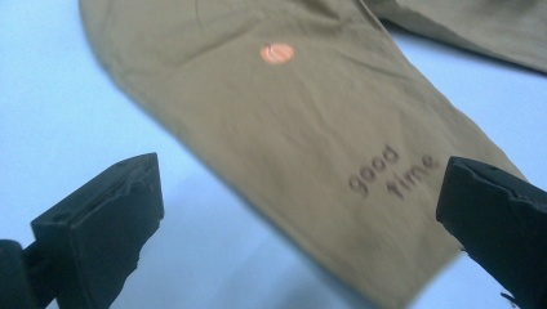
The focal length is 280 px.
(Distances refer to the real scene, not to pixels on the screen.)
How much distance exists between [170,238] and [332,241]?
8.3 centimetres

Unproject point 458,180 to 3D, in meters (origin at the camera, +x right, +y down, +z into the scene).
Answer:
(0.053, 0.007, 0.079)

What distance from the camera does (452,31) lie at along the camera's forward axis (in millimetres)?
237

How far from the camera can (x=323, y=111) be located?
7.56 inches

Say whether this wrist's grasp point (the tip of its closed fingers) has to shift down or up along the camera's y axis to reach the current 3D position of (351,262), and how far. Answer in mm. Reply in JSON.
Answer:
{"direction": "down", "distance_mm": 46}

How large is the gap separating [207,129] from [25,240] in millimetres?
107

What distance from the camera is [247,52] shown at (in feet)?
0.73

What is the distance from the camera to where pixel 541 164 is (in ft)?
0.57

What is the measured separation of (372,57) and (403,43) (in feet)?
0.12

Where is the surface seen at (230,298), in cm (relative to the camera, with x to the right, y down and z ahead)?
(-2.0, 6.6, 12.9)

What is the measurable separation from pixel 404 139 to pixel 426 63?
85 millimetres

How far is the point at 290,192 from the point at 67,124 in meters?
0.15

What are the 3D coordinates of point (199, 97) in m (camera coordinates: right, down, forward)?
(-0.052, -0.040, 0.196)

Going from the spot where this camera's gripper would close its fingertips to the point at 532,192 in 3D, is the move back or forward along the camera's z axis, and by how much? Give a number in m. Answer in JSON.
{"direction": "back", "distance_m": 0.048}

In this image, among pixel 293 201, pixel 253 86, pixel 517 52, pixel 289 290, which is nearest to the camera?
pixel 289 290

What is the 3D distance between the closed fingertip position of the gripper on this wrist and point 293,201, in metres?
0.05

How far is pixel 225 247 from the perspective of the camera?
0.462 feet

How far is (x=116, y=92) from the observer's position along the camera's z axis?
0.647 ft

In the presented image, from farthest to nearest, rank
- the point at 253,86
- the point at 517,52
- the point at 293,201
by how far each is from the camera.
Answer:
the point at 517,52 > the point at 253,86 > the point at 293,201

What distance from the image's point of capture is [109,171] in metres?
0.07

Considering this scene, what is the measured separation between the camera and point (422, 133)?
184 mm

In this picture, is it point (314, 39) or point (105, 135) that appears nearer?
point (105, 135)

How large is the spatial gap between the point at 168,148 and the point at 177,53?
0.09 metres

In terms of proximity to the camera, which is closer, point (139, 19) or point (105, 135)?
point (105, 135)

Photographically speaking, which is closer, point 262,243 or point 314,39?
point 262,243

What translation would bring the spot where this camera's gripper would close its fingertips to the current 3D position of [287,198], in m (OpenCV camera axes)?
(-0.002, 0.017, 0.043)

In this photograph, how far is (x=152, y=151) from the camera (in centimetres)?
17.1
